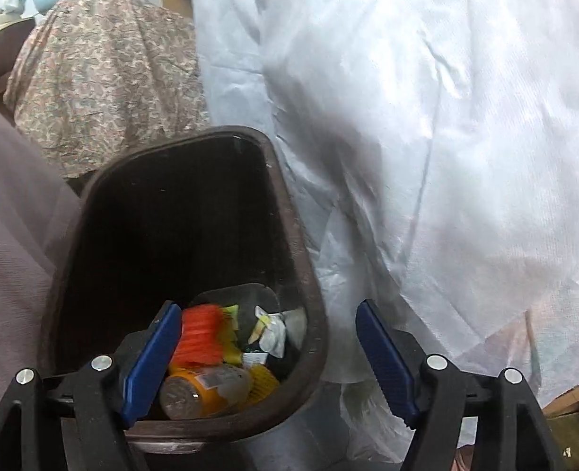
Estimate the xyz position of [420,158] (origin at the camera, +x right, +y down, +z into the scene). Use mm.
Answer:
(63, -36, 125)

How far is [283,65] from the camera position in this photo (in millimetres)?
201

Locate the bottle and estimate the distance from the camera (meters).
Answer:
[202, 392], 0.239 meters

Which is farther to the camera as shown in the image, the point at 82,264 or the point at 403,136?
the point at 82,264

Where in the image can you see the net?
[200,339]

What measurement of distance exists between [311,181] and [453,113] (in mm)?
220

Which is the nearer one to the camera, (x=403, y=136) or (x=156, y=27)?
(x=403, y=136)

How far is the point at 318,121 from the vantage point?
0.633ft

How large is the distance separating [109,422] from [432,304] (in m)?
0.15

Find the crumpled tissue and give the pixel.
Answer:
(270, 332)

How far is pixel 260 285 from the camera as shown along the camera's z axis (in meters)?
0.51

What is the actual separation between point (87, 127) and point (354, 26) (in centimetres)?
75.7

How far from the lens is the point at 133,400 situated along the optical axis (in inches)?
2.46

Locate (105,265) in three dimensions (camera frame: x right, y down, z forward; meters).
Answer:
(-0.200, 0.035, 0.272)

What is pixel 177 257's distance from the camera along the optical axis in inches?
16.11

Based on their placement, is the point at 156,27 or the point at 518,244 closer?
the point at 518,244

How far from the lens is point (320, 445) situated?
1.701 feet

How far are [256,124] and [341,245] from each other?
0.672ft

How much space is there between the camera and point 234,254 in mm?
441

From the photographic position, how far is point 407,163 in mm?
132
